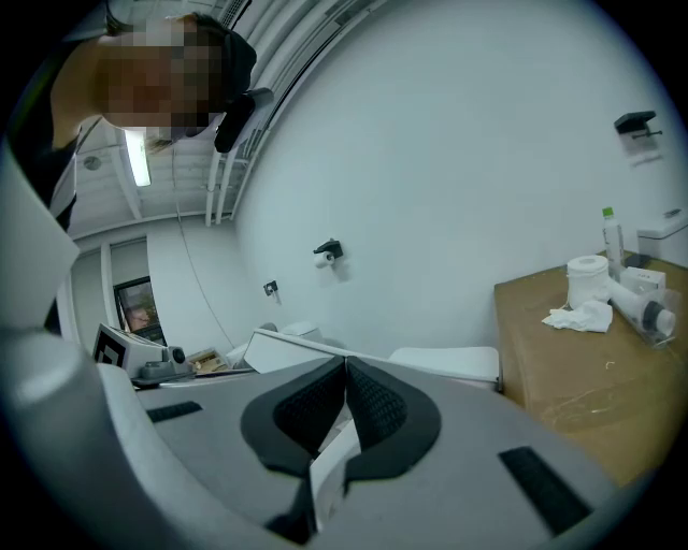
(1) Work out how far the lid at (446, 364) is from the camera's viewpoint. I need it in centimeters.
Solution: 43.9 centimeters
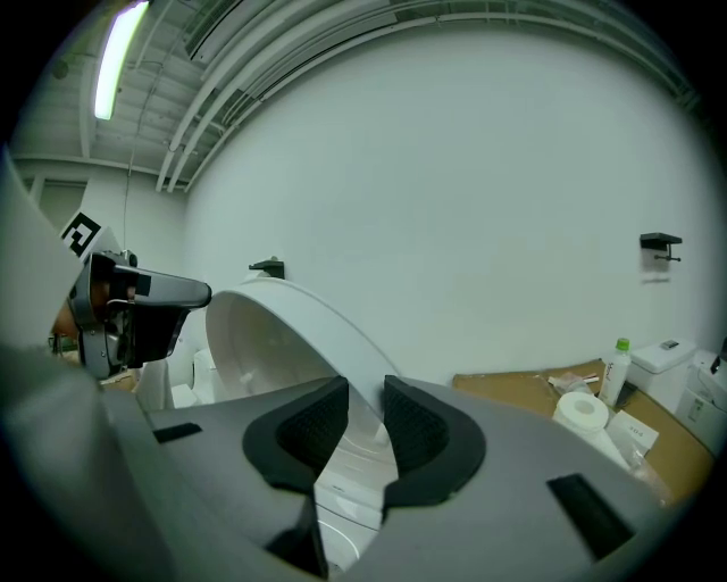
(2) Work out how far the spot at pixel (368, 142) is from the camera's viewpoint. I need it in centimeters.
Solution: 56.2 centimeters
